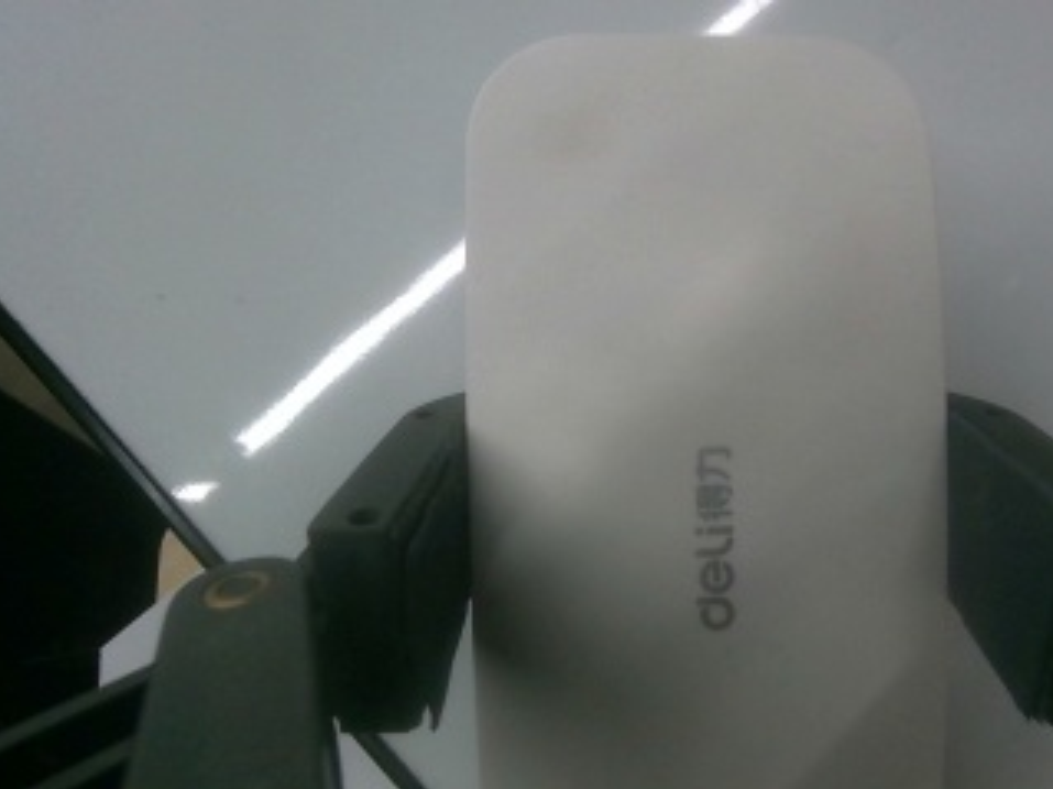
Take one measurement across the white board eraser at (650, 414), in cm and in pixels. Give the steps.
Physical span ≈ 6.1 cm
Endpoints: (471, 417), (943, 411)
Span in pixels = √((943 - 471)² + (417 - 411)²) = 472 px
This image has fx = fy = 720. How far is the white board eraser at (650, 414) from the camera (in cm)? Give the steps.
Distance = focal length × physical span / span in pixels = 720 × 6.1 / 472 = 9.3 cm
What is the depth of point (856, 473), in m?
0.09
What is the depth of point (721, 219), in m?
0.10
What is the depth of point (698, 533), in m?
0.09
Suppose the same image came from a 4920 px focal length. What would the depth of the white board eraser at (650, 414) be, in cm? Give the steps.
Distance = focal length × physical span / span in pixels = 4920 × 6.1 / 472 = 63.6 cm
